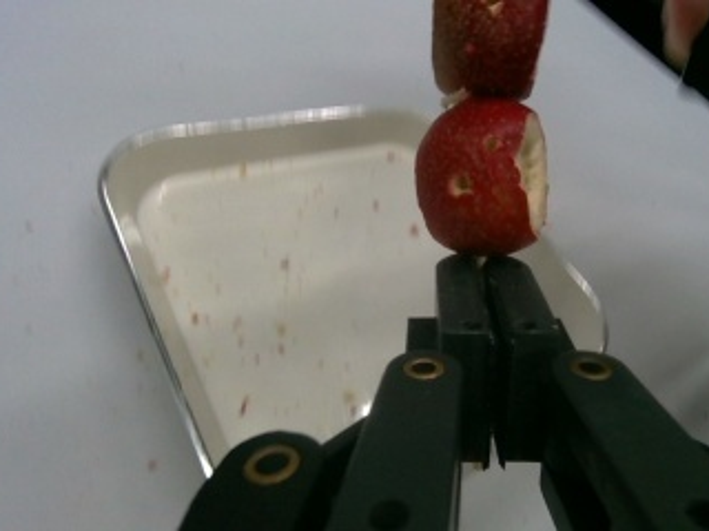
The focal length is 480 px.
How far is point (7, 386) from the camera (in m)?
0.127
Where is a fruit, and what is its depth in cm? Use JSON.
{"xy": [481, 175], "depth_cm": 8.8}
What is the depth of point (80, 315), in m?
0.144
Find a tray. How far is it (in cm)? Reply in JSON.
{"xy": [282, 251], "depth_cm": 17.9}
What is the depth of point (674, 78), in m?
0.443
